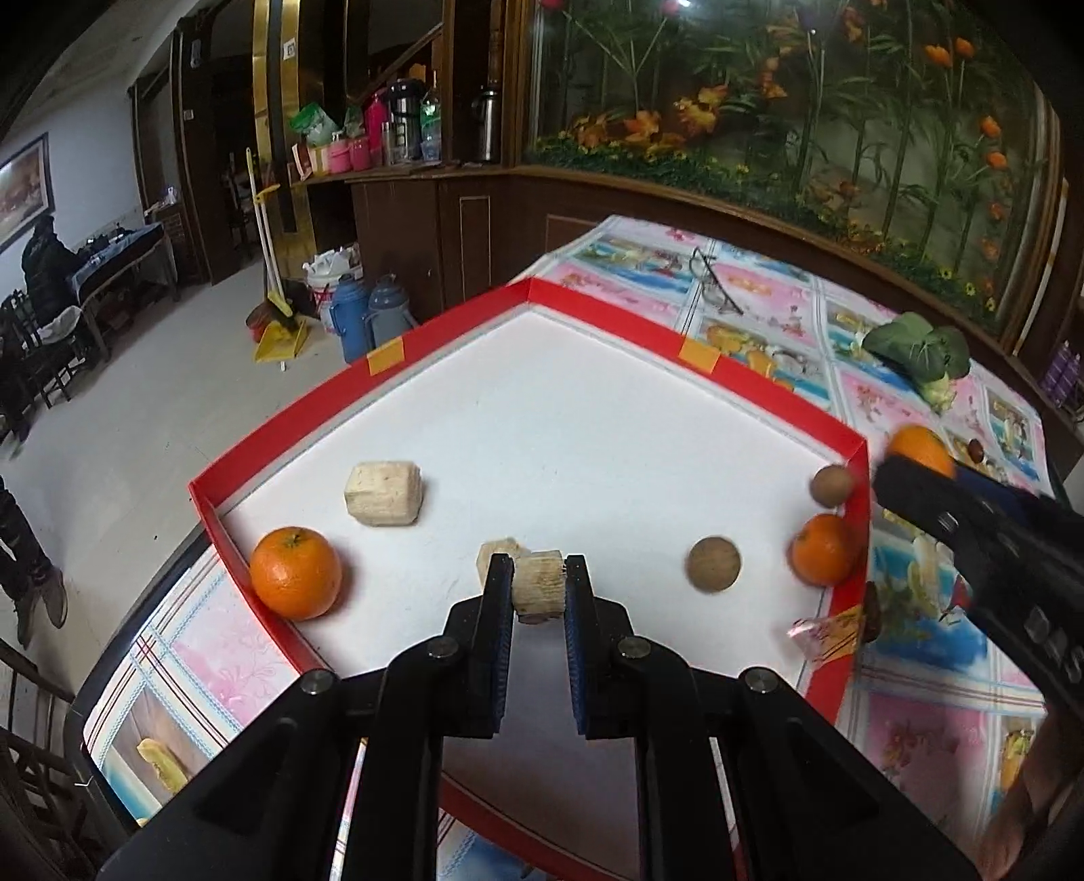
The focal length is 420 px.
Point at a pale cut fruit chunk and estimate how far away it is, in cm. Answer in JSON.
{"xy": [381, 493], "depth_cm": 14.6}
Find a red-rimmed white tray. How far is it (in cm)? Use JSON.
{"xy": [555, 417], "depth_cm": 21.4}
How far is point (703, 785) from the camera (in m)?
0.04
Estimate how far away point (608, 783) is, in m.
0.10
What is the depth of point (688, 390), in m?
0.24
